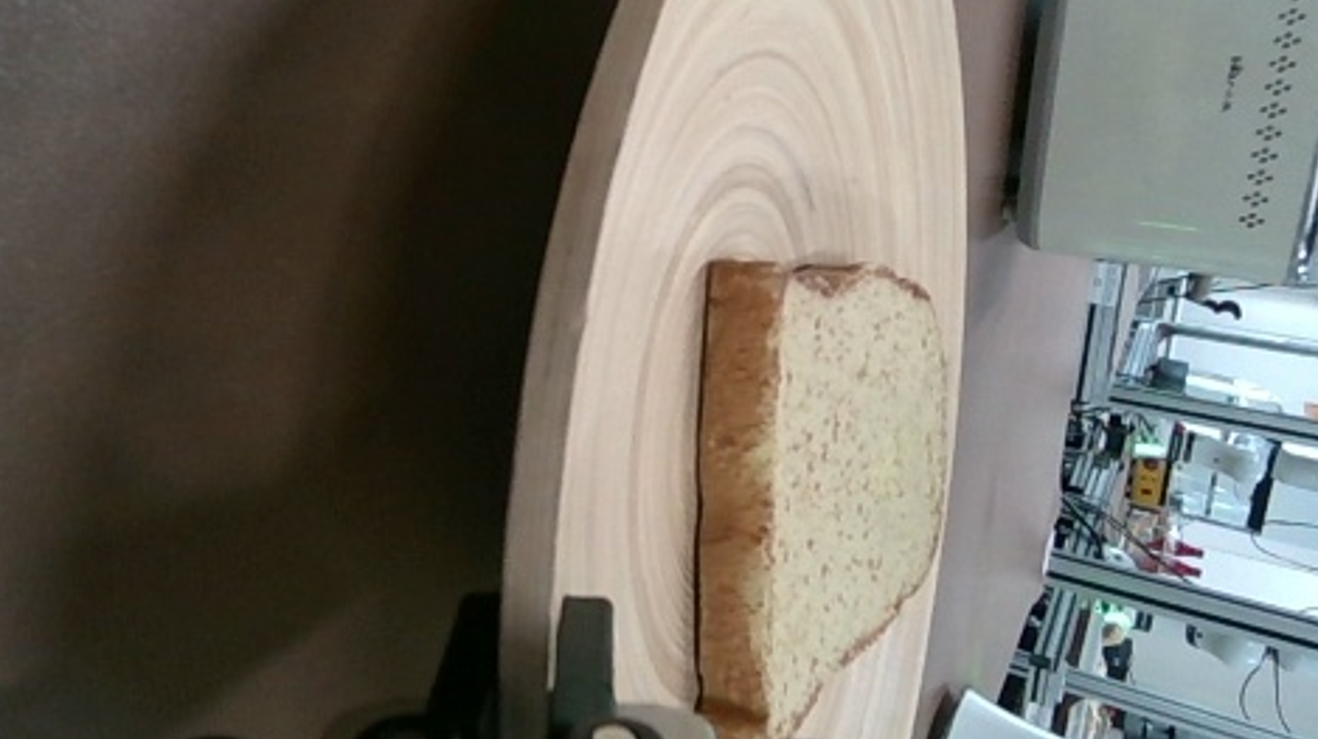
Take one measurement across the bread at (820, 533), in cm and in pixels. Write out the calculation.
Actual size ≈ 10.9 cm
Edges: (817, 702), (827, 267)
Apparent size = √((827 - 817)² + (702 - 267)²) = 435 px
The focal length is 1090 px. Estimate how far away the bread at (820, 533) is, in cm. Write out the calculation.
Distance from the camera = focal length × actual size / apparent size = 1090 × 10.9 / 435 = 27.3 cm
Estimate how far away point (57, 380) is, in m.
0.140
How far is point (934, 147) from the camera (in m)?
0.340
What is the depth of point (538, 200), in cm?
22.5
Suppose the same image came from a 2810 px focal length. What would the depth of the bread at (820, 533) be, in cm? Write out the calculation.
Distance from the camera = focal length × actual size / apparent size = 2810 × 10.9 / 435 = 70.4 cm
